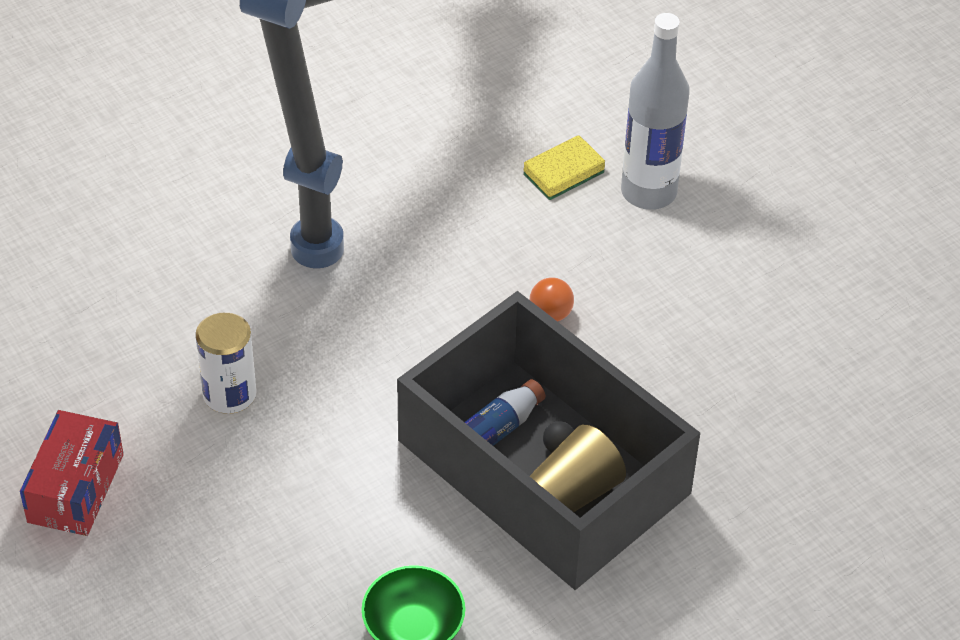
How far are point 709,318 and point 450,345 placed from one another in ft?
1.25

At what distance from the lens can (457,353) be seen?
2698 millimetres

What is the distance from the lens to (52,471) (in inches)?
103.34

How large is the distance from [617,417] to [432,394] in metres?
0.22

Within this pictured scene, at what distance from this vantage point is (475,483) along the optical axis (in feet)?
8.69

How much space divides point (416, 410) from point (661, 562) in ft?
1.11

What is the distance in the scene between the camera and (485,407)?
2.73m

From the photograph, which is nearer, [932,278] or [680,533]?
[680,533]

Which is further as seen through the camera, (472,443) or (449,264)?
(449,264)

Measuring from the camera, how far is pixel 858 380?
9.243 ft

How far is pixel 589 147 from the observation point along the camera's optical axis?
3039mm

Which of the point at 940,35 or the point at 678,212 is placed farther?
the point at 940,35

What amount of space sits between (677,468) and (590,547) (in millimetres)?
145

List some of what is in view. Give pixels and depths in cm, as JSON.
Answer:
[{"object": "bottle", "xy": [506, 412], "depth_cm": 271.9}, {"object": "cup", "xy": [581, 468], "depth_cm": 262.4}]

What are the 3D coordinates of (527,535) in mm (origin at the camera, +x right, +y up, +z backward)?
(55, -250, -2622)

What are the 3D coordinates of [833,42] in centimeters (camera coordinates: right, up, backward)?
(50.4, 39.6, -321.7)

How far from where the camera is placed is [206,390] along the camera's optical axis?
274.3cm

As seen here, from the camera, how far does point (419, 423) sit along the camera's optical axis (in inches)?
105.25
